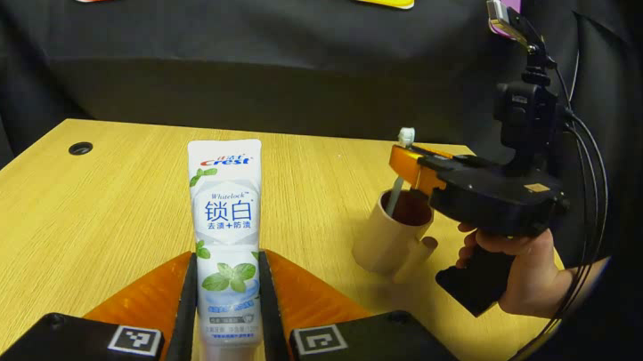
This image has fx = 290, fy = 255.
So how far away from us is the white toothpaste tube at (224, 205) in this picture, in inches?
I'd say 5.2 inches.
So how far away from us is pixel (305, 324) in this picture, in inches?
I'd say 3.6 inches.
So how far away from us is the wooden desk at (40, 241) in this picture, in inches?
I'd say 8.7 inches.
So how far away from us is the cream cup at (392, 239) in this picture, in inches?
I'd say 12.1 inches.
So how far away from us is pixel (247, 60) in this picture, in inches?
I'd say 19.0 inches.
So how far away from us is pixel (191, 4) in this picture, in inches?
I'd say 15.0 inches.
